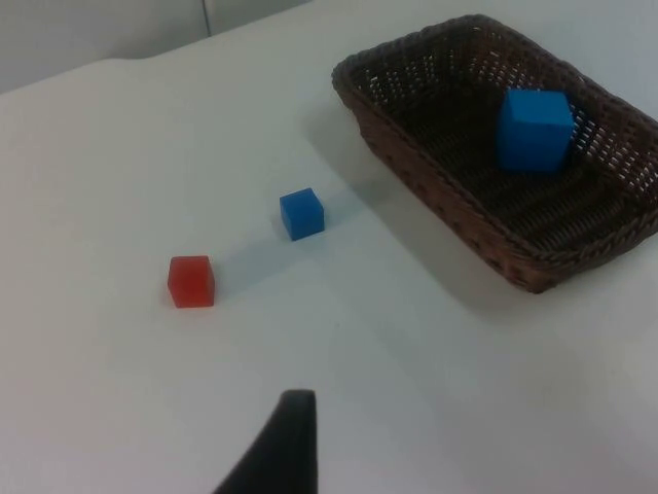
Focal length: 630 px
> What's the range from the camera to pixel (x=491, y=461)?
0.402 m
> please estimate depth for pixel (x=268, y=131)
0.622 m
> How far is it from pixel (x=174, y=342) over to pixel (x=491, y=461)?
0.236 m
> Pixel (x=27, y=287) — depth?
0.503 m
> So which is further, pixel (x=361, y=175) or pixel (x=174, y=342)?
pixel (x=361, y=175)
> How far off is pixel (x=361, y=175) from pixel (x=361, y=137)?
0.054 m
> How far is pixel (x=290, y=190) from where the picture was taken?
0.567 m
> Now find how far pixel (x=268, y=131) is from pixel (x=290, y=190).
0.088 m
